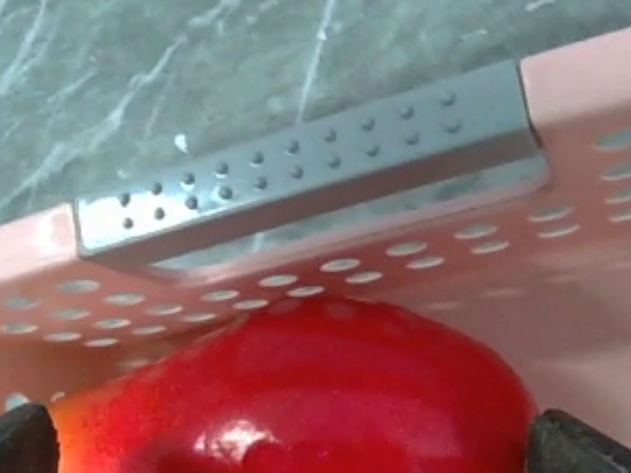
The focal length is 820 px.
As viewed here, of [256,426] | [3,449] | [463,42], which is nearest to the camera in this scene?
[3,449]

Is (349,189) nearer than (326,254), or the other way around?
(349,189)

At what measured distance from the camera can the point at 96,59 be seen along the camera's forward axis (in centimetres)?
25.6

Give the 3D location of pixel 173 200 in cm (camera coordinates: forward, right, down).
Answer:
(13.9, -2.4, -0.6)

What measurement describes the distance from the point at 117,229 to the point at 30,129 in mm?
135

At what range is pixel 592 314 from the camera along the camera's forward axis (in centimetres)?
18.8

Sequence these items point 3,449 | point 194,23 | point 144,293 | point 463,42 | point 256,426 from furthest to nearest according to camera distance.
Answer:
point 194,23 → point 463,42 → point 144,293 → point 256,426 → point 3,449

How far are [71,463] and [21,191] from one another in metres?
0.124

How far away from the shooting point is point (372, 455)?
138 mm

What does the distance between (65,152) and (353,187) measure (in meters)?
0.149

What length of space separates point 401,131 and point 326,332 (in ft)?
0.157

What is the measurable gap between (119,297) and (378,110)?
7.3 cm

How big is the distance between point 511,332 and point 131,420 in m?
0.092

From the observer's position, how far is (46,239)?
14.7 cm

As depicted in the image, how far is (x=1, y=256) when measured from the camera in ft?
0.495

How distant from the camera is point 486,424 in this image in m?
0.144

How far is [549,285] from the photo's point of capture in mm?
192

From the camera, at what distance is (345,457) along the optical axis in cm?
13.9

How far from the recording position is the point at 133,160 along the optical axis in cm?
24.5

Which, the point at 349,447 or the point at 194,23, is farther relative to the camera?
the point at 194,23

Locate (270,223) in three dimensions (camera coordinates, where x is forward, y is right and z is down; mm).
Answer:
(140, -8, -2)

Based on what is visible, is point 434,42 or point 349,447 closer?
point 349,447

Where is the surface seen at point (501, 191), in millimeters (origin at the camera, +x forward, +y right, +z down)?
(151, 34, -8)
